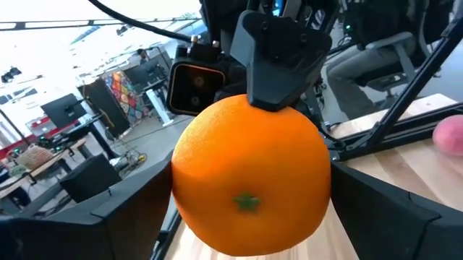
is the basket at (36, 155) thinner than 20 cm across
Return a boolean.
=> false
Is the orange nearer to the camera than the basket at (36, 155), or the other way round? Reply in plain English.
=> It looks like the orange is nearer.
